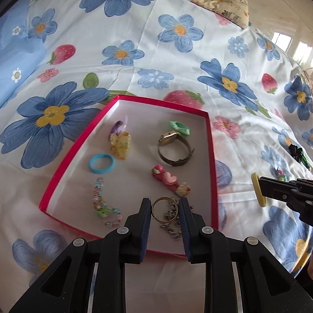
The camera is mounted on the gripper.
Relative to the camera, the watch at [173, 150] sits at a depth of 25.5 centimetres.
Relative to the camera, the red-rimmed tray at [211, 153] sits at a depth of 22.5 centimetres.
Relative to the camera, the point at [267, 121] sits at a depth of 41.8 centimetres.
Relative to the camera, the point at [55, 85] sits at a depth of 32.4 centimetres.
